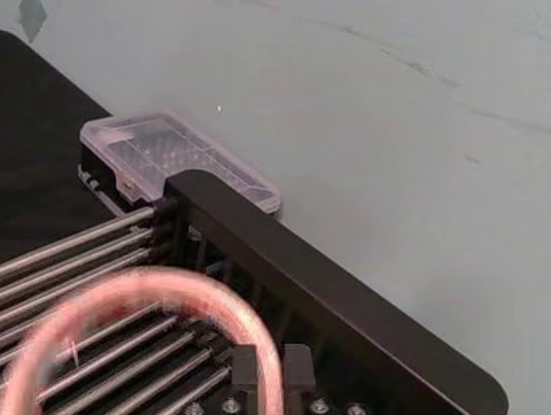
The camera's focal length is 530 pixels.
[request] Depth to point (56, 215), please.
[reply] 404 mm, roughly.
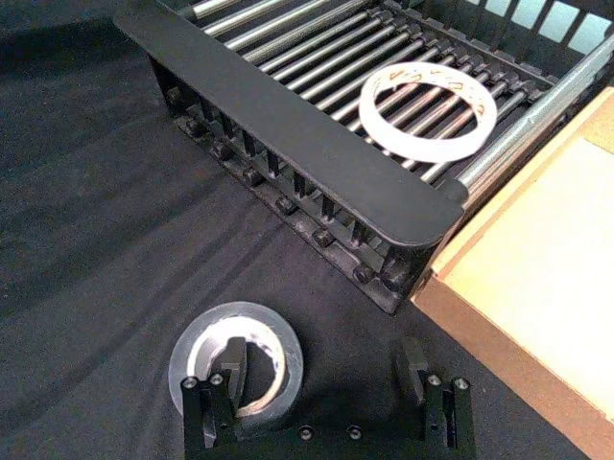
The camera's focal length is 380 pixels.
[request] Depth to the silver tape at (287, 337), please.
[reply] 175 mm, roughly.
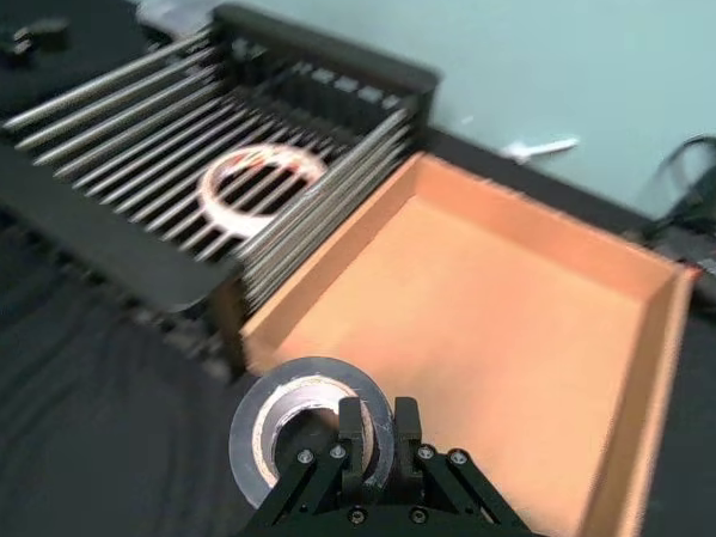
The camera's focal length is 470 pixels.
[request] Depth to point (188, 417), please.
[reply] 256 mm, roughly.
